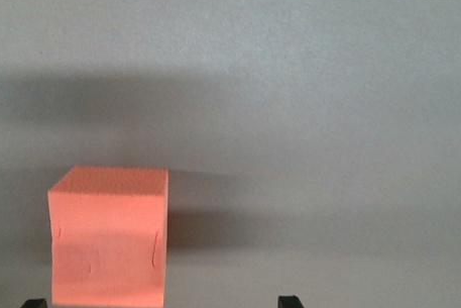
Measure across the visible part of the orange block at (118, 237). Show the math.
Actual size ≈ 5.8 cm
Endpoints: (51, 235), (166, 239)
Size in the image = √((166 − 51)² + (239 − 235)²) = 115 px
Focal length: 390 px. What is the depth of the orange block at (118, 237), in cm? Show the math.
Depth = focal length × actual size ÷ size in the image = 390 × 5.8 ÷ 115 = 19.7 cm
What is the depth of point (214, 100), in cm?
23.9
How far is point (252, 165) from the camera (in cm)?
24.9
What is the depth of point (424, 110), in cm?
24.2
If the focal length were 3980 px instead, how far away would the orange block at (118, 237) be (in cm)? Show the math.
Depth = focal length × actual size ÷ size in the image = 3980 × 5.8 ÷ 115 = 200.7 cm
